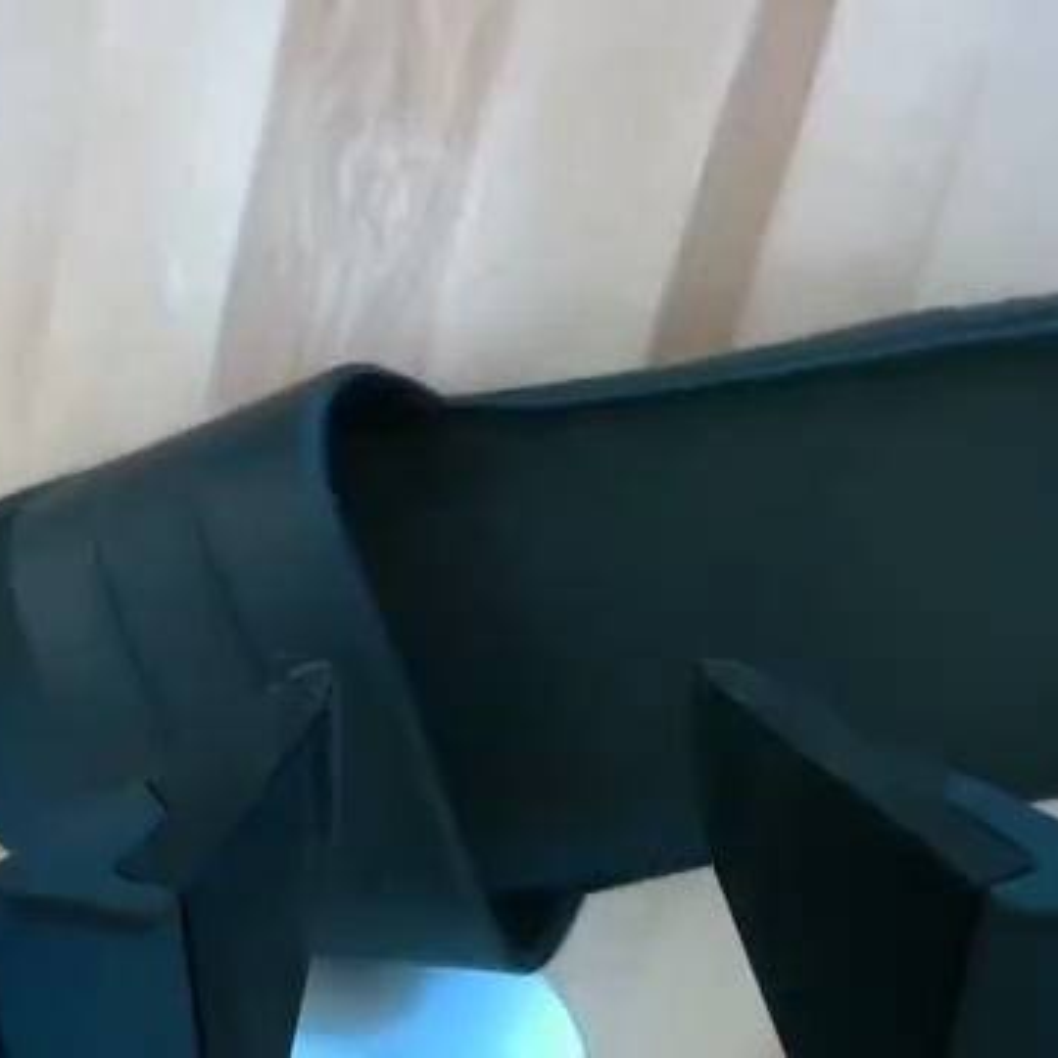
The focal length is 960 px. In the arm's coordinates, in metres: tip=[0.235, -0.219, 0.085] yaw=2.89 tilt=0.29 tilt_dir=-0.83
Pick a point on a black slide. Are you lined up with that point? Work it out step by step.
Black slide: at (991, 512)
Where the gripper would land: (579, 573)
Offset right in the image ~ 0.067 m
Offset up in the image ~ 0.014 m
Image right, in the arm's axes = (cos(yaw), sin(yaw)) = (cos(2.89), sin(2.89)) = (-0.969, 0.249)
Image up, in the arm's axes = (-sin(yaw), cos(yaw)) = (-0.249, -0.969)
Move = offset right * image right + offset up * image up = 0.067 * (-0.969, 0.249) + 0.014 * (-0.249, -0.969) = (-0.068, 0.003) m
Goal = tip + move = (0.235, -0.219) + (-0.068, 0.003) = (0.167, -0.216) m
Distance to move = sqrt((-0.068)**2 + 0.003**2) = 0.068 m
Lined up (within 0.02 m)? 0.068 >= 0.02, so no
